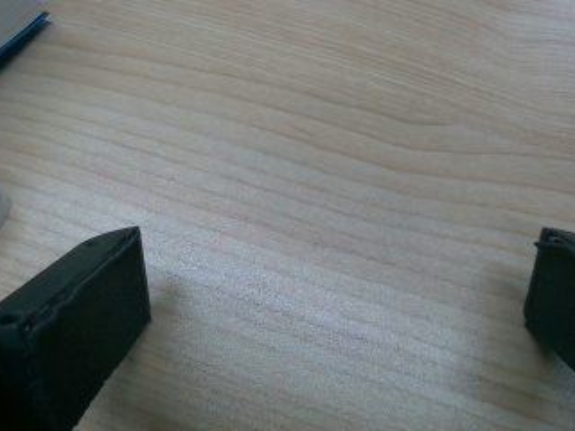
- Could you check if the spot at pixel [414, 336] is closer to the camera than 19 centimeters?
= yes
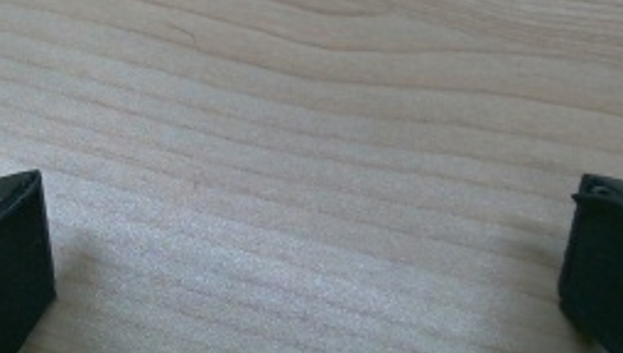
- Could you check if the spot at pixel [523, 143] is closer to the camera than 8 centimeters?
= no
